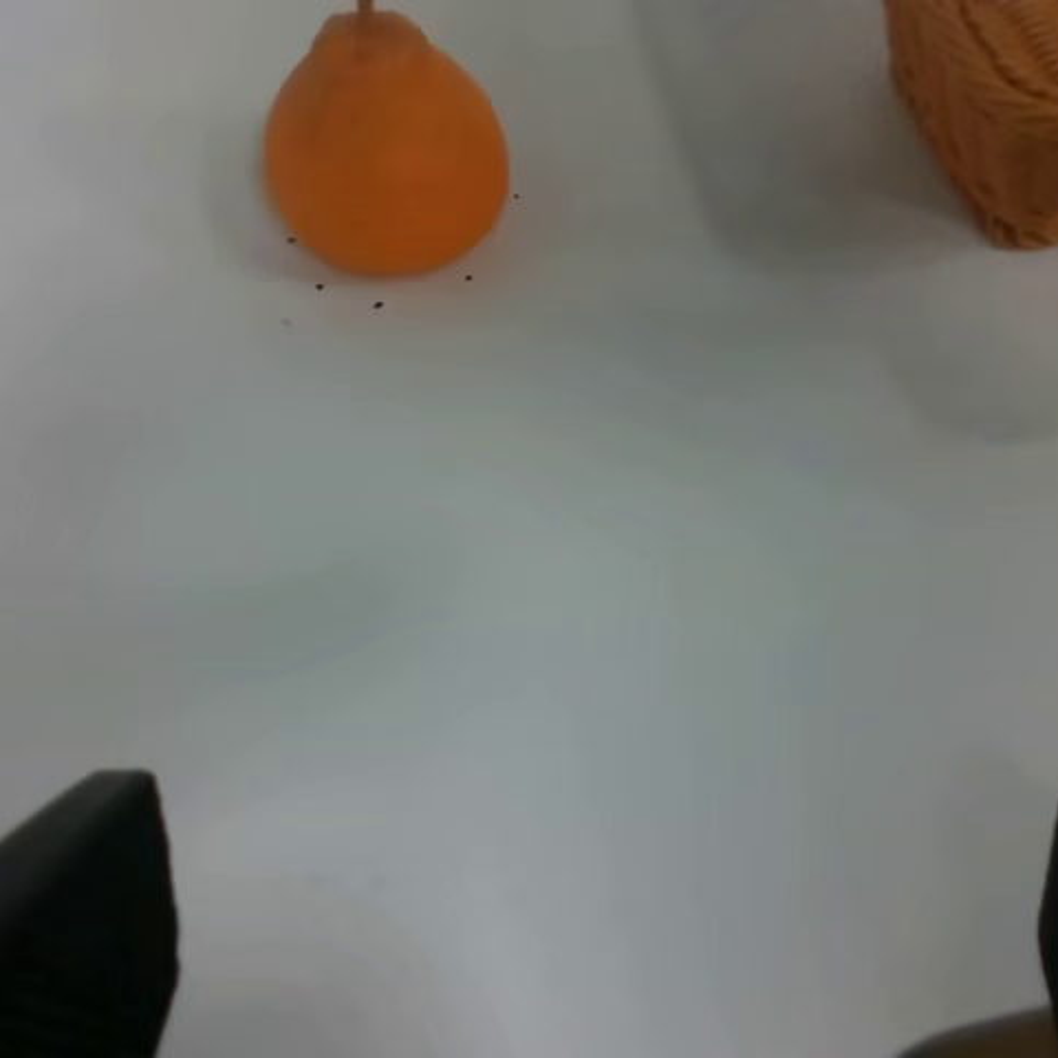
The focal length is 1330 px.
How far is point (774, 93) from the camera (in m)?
0.523
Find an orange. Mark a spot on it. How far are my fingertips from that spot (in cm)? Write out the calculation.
Where the fingertips would meet: pixel (610, 863), depth ≈ 12.4 cm
Orange: pixel (386, 146), depth ≈ 42.7 cm
Ahead = object depth − fingertip depth = 42.7 − 12.4 = 30.3 cm
Right of the fingertips ≈ -6.3 cm
Down from the fingertips ≈ -15.4 cm
Straight-line distance = √(ahead² + right² + down²) = √(30.3² + (-6.3)² + (-15.4)²) = 34.6 cm
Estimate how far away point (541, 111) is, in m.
0.524
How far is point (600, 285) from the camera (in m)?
0.474
